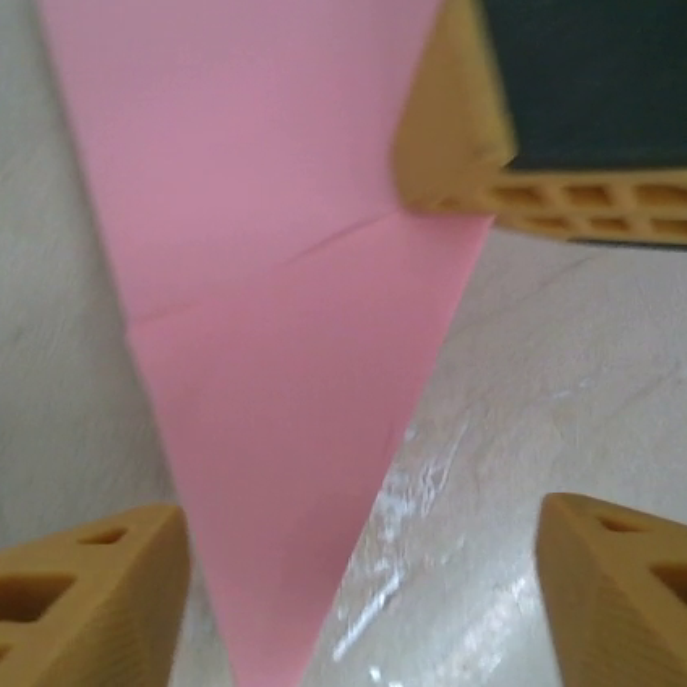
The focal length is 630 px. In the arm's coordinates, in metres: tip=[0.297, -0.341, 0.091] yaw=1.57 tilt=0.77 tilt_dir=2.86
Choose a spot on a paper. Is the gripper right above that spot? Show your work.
Paper: pixel (234, 47)
Spot straight below the gripper: (295, 506)
Error right in the picture ≈ -0.021 m
Error up in the picture ≈ 0.121 m
Picture right, in the arm's axes = (cos(yaw), sin(yaw)) = (cos(1.57), sin(1.57)) = (0.001, 1.000)
Picture up, in the arm's axes = (-sin(yaw), cos(yaw)) = (-1.000, 0.001)
Move = error right * picture right + error up * picture up = -0.021 * (0.001, 1.000) + 0.121 * (-1.000, 0.001) = (-0.121, -0.021) m
Target = tip + move = (0.297, -0.341) + (-0.121, -0.021) = (0.176, -0.362) m
Distance to move = sqrt((-0.121)^2 + (-0.021)^2) = 0.123 m
Lined up (within 0.02 m)? 0.123 >= 0.02, so no
